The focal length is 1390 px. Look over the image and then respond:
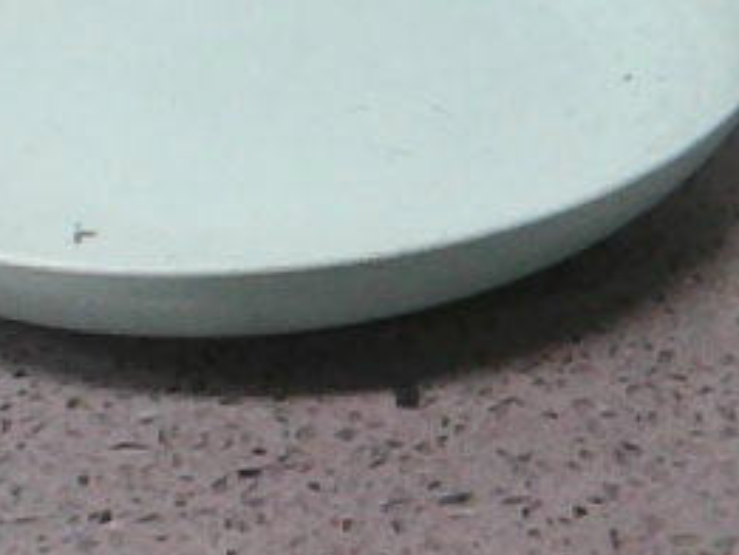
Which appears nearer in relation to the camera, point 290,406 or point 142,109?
point 290,406

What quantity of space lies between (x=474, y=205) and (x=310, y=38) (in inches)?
2.69

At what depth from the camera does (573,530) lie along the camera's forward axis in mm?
183

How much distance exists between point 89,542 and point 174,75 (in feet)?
0.394

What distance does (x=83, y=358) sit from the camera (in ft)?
0.685

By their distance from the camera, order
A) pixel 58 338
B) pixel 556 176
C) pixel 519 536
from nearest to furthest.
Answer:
pixel 519 536
pixel 58 338
pixel 556 176

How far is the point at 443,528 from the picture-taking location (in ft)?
0.599

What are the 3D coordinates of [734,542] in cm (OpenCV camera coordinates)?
(4.7, 3.4, 18.2)

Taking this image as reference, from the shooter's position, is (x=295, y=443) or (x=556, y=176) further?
(x=556, y=176)

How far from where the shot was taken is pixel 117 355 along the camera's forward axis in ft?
0.687

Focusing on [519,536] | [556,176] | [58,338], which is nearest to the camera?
[519,536]

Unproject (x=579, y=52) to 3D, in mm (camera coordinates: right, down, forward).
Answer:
(41, -45, 282)

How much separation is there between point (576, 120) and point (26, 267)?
0.118 metres

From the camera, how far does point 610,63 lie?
0.278m

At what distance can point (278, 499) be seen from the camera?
18.6 cm

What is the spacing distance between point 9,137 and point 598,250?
0.108 m

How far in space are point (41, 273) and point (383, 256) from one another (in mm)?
45

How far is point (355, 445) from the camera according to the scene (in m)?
0.194

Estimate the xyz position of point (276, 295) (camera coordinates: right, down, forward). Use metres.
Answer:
(-0.013, 0.002, 0.186)

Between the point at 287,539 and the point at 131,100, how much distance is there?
0.374 feet

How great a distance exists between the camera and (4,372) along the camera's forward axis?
0.674 ft

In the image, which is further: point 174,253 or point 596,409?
point 174,253

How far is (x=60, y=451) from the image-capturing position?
0.193 metres
